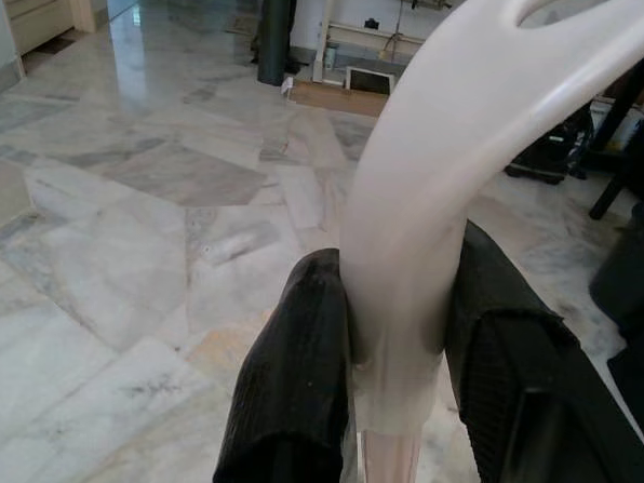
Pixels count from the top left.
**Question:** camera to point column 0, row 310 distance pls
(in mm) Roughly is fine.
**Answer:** ~890 mm

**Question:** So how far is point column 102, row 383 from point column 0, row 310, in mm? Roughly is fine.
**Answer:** ~287 mm

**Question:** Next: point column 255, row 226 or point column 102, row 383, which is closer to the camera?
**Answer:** point column 102, row 383

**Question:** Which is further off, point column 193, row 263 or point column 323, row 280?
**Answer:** point column 193, row 263

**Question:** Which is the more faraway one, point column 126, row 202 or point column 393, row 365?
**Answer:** point column 126, row 202

